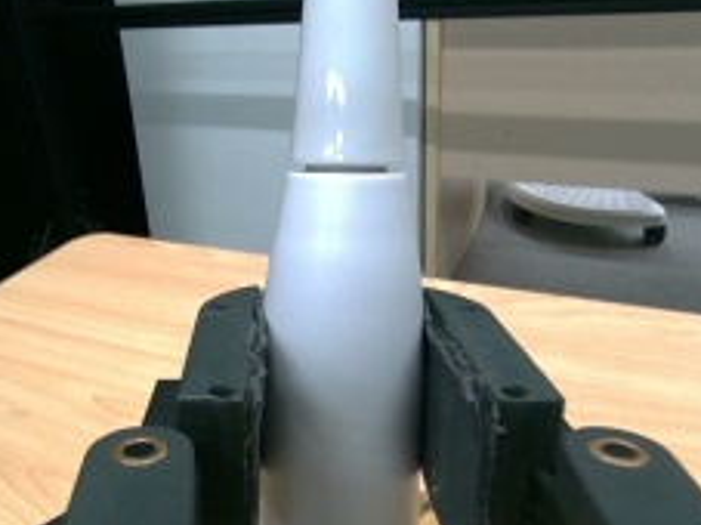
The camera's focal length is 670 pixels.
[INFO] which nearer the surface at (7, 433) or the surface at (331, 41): The surface at (331, 41)
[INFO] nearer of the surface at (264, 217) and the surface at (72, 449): The surface at (72, 449)
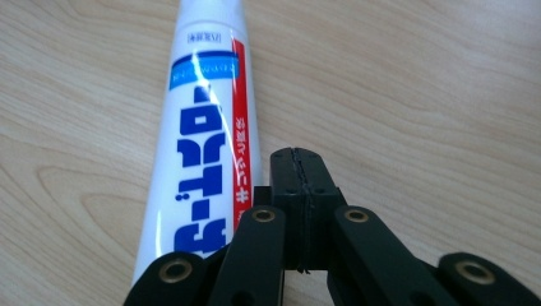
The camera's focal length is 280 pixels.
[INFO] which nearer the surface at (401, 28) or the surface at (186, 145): The surface at (186, 145)
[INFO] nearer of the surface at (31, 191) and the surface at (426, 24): The surface at (31, 191)
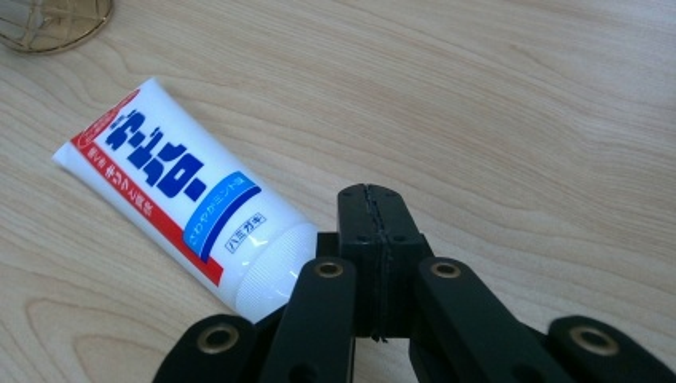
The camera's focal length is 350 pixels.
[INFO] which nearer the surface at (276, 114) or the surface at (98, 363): The surface at (98, 363)
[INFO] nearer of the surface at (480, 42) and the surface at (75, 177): The surface at (75, 177)
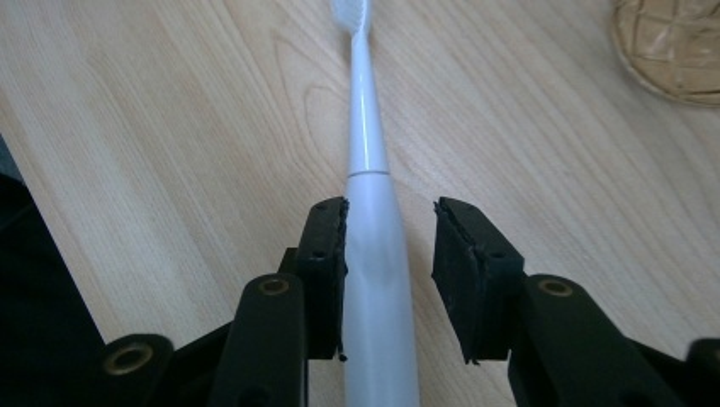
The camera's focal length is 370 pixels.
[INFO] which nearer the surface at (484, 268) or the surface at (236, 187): The surface at (484, 268)
